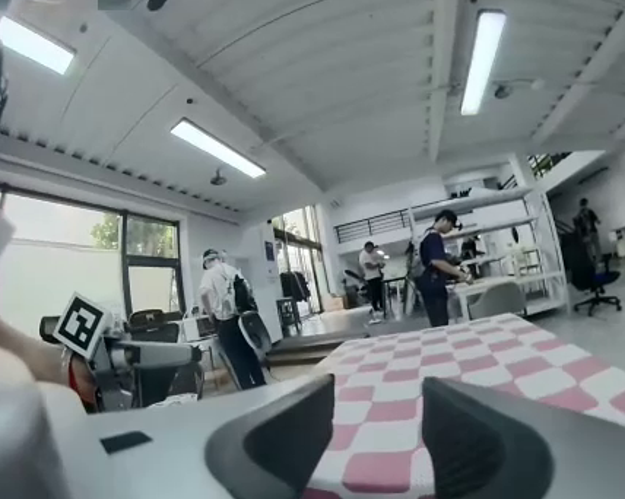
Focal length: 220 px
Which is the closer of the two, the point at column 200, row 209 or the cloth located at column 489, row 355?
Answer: cloth located at column 489, row 355
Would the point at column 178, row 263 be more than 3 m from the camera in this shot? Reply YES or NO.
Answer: YES.
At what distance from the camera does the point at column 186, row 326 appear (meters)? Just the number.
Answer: 2.442
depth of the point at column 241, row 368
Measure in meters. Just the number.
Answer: 2.290
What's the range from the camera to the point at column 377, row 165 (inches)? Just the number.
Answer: 139.3
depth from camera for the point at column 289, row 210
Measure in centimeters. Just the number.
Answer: 423.4
